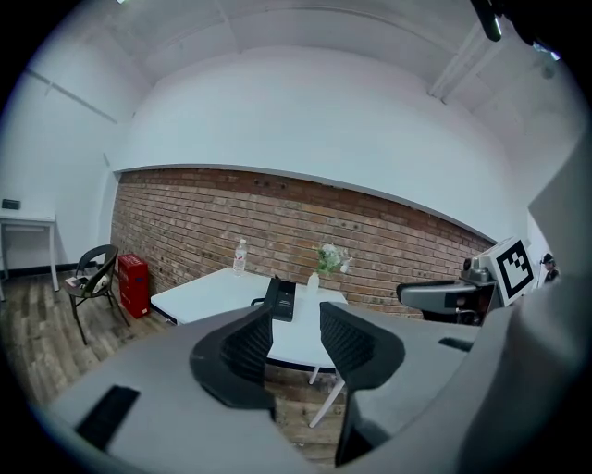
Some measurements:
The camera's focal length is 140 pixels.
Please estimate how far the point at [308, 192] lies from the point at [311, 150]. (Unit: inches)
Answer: approx 10.6 inches
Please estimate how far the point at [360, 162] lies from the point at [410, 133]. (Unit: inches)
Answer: approx 20.5 inches
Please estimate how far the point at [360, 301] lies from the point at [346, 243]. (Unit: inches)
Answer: approx 17.0 inches
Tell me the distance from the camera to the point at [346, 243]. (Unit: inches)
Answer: Looks like 35.4 inches.
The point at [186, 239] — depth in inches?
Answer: Roughly 38.3 inches from the viewpoint.
